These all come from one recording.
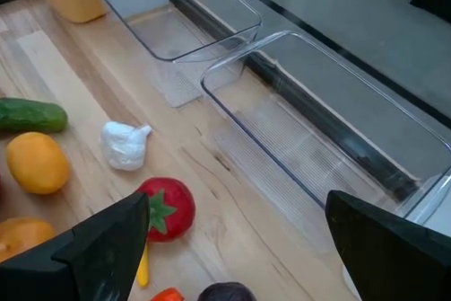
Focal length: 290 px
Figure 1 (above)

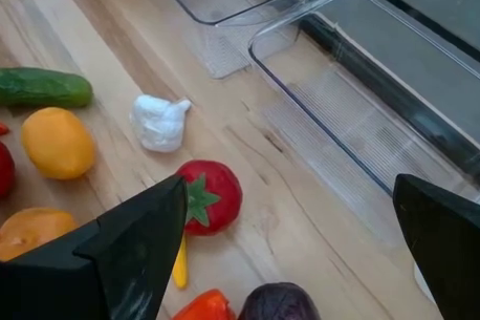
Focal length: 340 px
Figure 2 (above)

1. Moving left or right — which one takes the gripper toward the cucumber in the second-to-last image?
left
